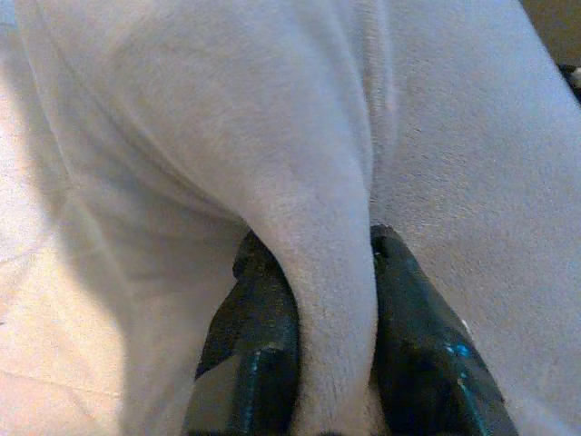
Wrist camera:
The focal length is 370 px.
(1) How far from the grey cloth at (x=317, y=273) is the surface at (x=316, y=337) (meters)?
Solution: 0.010 meters
(2) Is the surface at (x=478, y=285) more than 0.16 meters from where the picture was taken?
a) Yes
b) No
Solution: b
(3) What's the distance from my viewpoint to the grey cloth at (x=317, y=273)?
a) 0.105 meters
b) 0.062 meters
Solution: b
(4) Which is the closer of the two, the surface at (x=346, y=259) or the surface at (x=367, y=21)?
a) the surface at (x=367, y=21)
b) the surface at (x=346, y=259)
Solution: b
(5) please estimate depth for the surface at (x=488, y=240)
a) 0.096 meters
b) 0.014 meters
c) 0.027 meters
d) 0.051 meters
Solution: a
(6) I'm wondering how far the surface at (x=488, y=240) is from the surface at (x=113, y=64).
a) 0.046 meters
b) 0.096 meters
Solution: b
(7) Is it the surface at (x=520, y=334) or the surface at (x=113, y=64) that's farther from the camera?
a) the surface at (x=520, y=334)
b) the surface at (x=113, y=64)
Solution: a
(8) Judging from the image, how far is the surface at (x=478, y=285) from the surface at (x=346, y=259)?
a) 0.023 meters
b) 0.011 meters
c) 0.005 meters
d) 0.049 meters
Solution: d
